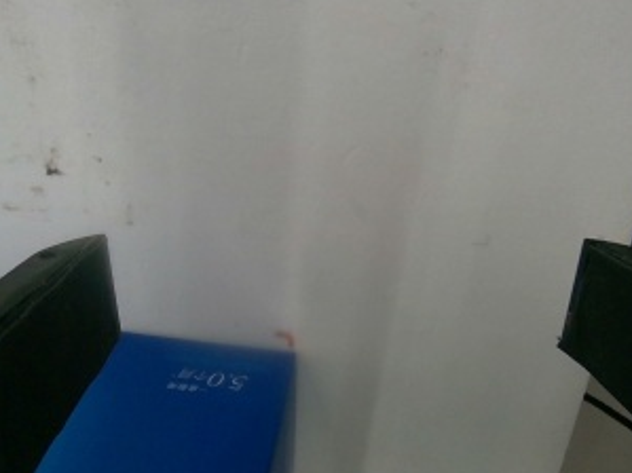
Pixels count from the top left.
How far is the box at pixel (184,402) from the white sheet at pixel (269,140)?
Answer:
It comes to 11.6 cm.
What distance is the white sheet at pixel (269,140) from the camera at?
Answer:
Its depth is about 19.5 cm.
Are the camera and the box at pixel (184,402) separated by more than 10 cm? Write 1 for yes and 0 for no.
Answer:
1
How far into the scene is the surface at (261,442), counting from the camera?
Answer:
About 17.4 cm from the camera.
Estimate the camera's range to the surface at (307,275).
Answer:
Approximately 21.5 cm.
